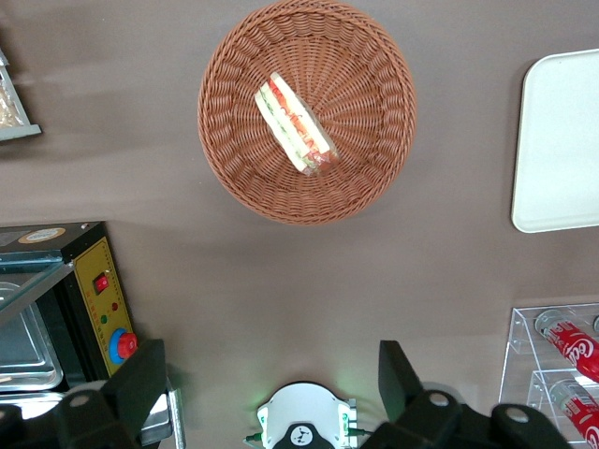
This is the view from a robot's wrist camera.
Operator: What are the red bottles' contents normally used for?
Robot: Drinking
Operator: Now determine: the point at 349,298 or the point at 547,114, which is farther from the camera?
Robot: The point at 349,298.
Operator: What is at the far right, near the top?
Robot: It is a flat, white rectangular tray with rounded corners.
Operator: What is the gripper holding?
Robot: Nothing
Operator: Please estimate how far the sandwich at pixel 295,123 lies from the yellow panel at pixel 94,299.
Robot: About 40.1 centimeters.
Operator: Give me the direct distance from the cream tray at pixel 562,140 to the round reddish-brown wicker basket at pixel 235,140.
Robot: About 49.1 centimeters.
